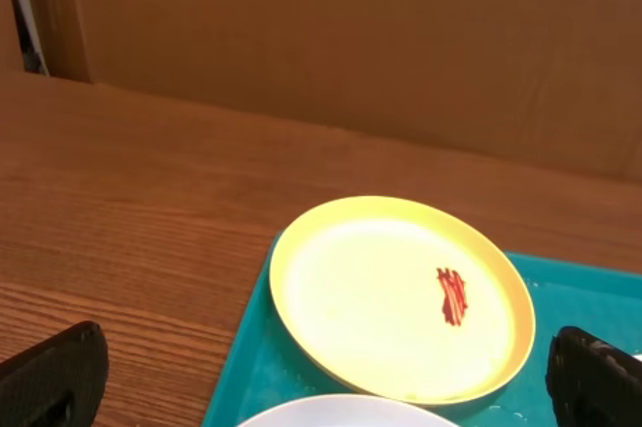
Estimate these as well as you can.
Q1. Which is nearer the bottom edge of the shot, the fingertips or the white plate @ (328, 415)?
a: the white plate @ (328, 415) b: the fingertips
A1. a

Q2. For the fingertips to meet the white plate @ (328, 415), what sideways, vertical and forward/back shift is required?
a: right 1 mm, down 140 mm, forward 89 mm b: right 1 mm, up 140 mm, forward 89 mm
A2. a

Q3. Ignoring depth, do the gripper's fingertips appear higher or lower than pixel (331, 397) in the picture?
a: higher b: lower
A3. a

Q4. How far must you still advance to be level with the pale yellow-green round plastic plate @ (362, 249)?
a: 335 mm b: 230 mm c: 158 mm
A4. b

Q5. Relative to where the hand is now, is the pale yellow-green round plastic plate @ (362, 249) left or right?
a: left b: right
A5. b

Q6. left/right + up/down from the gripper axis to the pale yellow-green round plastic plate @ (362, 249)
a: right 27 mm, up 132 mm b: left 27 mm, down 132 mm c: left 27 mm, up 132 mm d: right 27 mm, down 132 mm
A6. d

